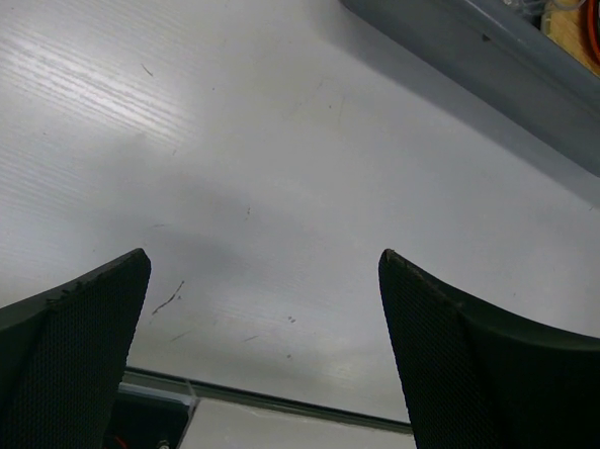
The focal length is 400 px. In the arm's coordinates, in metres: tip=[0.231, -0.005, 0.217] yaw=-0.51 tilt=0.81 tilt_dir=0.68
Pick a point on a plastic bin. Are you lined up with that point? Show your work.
Plastic bin: at (559, 89)
Where the gripper would land, going straight down: (186, 196)
Offset right in the picture ≈ 0.273 m
Offset up in the picture ≈ 0.087 m
Picture right, in the arm's axes = (cos(yaw), sin(yaw)) = (cos(-0.51), sin(-0.51)) = (0.873, -0.488)
Picture up, in the arm's axes = (-sin(yaw), cos(yaw)) = (0.488, 0.873)
Move = offset right · picture right + offset up · picture up = 0.273 · (0.873, -0.488) + 0.087 · (0.488, 0.873) = (0.281, -0.057) m
New position = tip + move = (0.231, -0.005) + (0.281, -0.057) = (0.512, -0.062) m
Distance to move = √(0.281² + (-0.057)²) = 0.287 m
Lined up (within 0.02 m)? 0.287 ≥ 0.02, so no
